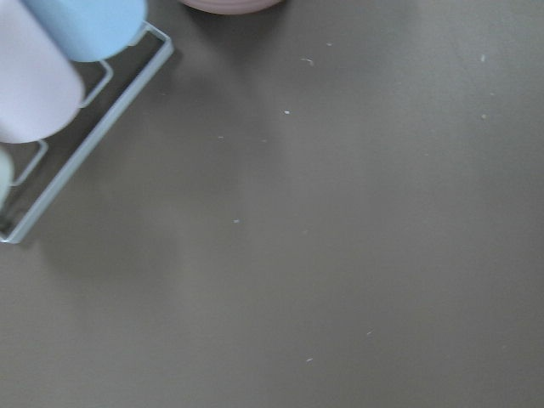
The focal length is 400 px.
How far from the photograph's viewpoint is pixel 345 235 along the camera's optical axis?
13.55 inches

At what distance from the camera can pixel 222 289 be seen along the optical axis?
0.33 metres

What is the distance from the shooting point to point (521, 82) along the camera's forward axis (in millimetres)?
373

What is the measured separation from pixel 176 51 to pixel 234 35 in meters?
0.06

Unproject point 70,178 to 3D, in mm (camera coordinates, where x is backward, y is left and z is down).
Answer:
(-350, 179, -25)

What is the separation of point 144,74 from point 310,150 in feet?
0.55

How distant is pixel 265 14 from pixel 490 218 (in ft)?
0.92

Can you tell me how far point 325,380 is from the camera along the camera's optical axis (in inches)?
12.68

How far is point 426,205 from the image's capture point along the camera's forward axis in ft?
1.15

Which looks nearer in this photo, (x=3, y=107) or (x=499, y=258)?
(x=3, y=107)

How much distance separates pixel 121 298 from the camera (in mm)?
332

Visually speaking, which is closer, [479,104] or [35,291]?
[35,291]

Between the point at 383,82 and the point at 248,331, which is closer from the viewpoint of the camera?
the point at 248,331

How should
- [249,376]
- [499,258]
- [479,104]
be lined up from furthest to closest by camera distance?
[479,104]
[499,258]
[249,376]

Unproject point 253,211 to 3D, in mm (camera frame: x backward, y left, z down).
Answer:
(-347, 16, 4)

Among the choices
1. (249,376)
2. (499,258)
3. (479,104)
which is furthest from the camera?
(479,104)

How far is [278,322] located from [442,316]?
5.45 inches

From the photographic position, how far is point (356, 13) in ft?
1.26

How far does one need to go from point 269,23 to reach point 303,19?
3.2cm

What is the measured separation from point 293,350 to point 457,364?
13.6 centimetres

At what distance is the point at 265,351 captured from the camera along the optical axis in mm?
326

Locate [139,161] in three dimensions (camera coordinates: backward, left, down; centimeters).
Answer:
(-35.3, 11.8, -4.0)

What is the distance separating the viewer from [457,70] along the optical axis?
374 mm
